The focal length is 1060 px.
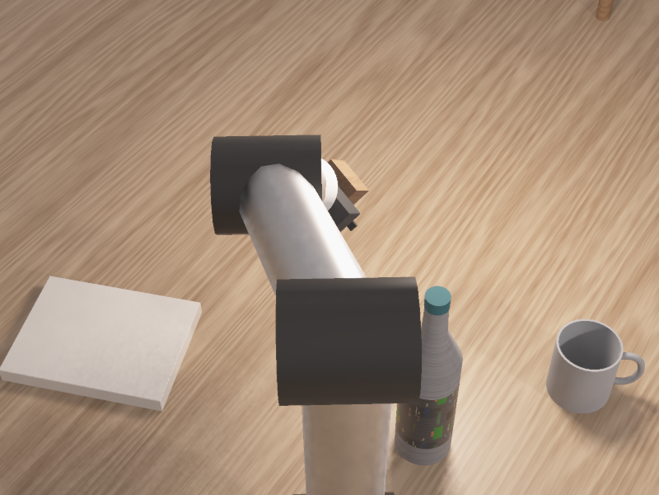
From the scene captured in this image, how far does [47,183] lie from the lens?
1.775m

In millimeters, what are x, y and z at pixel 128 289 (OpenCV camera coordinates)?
(-300, 63, 1582)

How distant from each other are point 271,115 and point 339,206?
2.271 ft

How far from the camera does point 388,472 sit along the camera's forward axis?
4.581 ft

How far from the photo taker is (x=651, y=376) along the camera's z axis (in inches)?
58.99

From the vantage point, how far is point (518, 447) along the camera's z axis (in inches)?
55.94

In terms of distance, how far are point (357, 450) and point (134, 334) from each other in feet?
2.151

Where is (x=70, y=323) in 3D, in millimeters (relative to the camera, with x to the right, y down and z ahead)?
(-376, 110, 1539)

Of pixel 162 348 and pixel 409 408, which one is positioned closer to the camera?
pixel 409 408

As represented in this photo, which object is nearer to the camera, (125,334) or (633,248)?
(125,334)

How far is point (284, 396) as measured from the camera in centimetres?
84.8

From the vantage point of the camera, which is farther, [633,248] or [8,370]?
[633,248]

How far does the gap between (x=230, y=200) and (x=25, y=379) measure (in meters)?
0.563

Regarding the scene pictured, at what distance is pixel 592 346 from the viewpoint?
1.478m

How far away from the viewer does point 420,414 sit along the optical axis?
4.328ft

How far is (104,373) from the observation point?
147.8 cm

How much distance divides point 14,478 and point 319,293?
2.394ft
